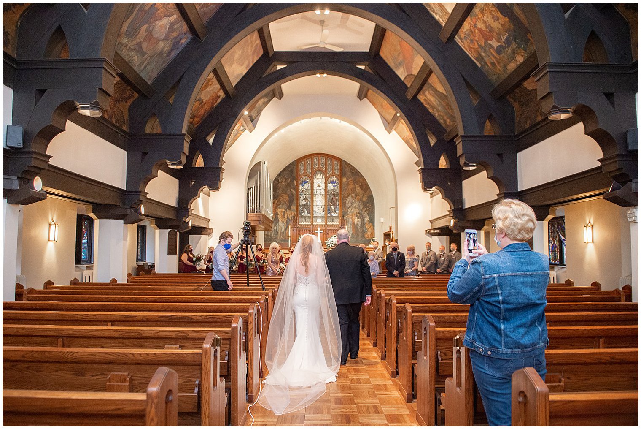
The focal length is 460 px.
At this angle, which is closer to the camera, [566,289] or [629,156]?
[629,156]

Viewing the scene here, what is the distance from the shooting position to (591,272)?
10445mm

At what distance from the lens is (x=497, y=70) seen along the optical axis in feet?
30.2

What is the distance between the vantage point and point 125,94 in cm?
933

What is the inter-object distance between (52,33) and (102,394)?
5739 mm

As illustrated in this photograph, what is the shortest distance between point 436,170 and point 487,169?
2.99 m

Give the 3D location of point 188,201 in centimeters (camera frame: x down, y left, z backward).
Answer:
(-36, 356, -1255)

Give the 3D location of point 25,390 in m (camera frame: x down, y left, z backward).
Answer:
(0.69, 1.15, -1.81)

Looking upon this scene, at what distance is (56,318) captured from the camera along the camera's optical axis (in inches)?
158

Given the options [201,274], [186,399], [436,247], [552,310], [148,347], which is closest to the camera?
[186,399]

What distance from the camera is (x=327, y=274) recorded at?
17.9 ft

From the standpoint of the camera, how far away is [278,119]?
55.1 ft

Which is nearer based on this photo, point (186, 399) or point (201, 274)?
point (186, 399)

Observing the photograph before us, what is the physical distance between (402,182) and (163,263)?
9.22m

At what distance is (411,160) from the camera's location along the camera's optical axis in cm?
1688

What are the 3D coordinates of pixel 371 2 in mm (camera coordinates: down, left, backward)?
(-4278, -1028, -9391)

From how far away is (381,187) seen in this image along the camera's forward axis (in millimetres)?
23562

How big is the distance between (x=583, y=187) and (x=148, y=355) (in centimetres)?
725

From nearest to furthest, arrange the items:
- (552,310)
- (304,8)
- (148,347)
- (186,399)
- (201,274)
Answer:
(186,399)
(148,347)
(552,310)
(304,8)
(201,274)

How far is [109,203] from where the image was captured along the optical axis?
8828 mm

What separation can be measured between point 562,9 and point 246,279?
7.14 meters

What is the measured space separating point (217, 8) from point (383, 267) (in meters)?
11.4

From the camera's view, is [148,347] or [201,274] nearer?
[148,347]
